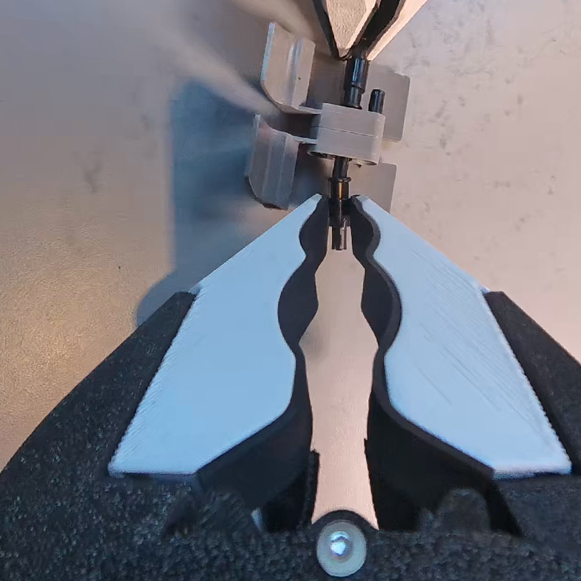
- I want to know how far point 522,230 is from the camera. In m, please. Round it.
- 0.18m
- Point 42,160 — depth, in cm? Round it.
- 14cm
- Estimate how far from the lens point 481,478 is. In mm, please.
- 63mm
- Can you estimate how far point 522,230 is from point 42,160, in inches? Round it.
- 7in
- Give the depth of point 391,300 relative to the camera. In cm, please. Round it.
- 9cm
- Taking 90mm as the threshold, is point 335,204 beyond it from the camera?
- yep
